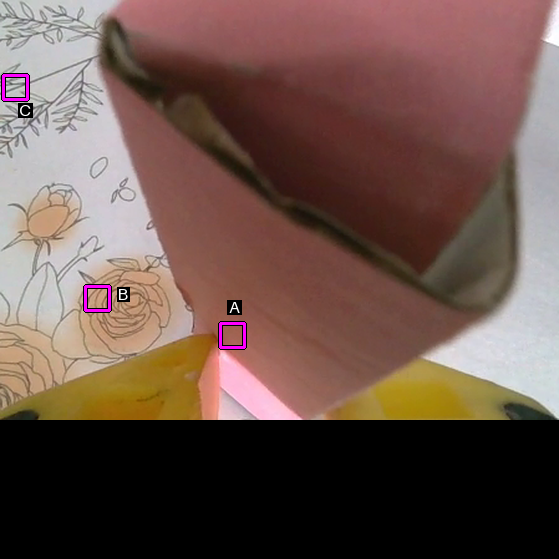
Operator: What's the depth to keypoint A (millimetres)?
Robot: ~87 millimetres.
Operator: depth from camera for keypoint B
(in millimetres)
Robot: ~145 millimetres.
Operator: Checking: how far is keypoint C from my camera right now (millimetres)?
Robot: ~167 millimetres.
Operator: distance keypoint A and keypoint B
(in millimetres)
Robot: ~74 millimetres.
